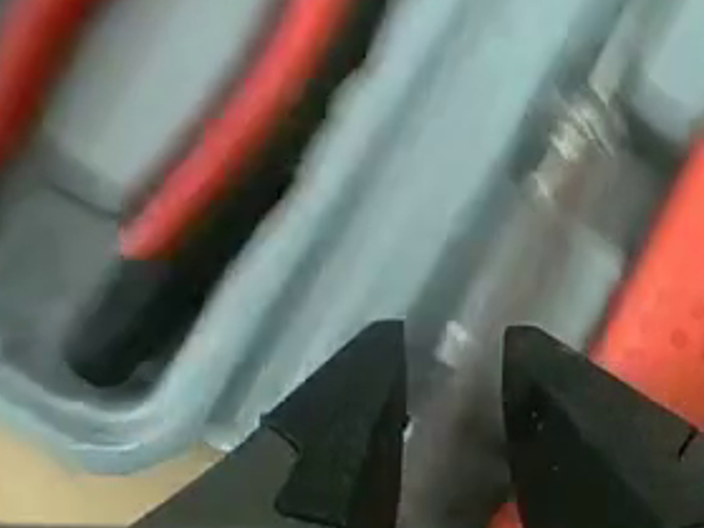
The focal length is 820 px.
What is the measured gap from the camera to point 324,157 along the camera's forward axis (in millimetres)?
115

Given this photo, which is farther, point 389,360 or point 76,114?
point 76,114

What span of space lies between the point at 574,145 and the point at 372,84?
0.03m

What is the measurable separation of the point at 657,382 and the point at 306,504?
0.07 metres

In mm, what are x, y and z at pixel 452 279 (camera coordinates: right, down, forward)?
(14, 2, 116)

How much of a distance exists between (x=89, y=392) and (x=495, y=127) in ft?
0.23

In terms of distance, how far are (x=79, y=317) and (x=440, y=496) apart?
0.188ft

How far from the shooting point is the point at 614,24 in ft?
0.40

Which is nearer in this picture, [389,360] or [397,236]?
[389,360]

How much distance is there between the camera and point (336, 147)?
0.12m

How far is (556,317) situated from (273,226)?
0.140 ft

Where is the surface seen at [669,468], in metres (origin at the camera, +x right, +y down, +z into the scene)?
(0.026, 0.017, 0.067)

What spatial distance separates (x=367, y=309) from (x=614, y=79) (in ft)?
0.17

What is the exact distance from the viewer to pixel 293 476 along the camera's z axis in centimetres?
6.7

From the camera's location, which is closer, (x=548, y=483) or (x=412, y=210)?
(x=548, y=483)

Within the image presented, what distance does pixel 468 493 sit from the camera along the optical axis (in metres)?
0.11

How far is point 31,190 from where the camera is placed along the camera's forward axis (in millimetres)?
123

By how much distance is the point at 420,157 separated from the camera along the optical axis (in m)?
0.12

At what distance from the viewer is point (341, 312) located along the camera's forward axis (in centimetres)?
11.4

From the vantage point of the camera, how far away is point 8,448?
0.445 feet

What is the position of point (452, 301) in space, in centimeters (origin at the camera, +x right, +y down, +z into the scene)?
(1.4, 0.5, 11.5)
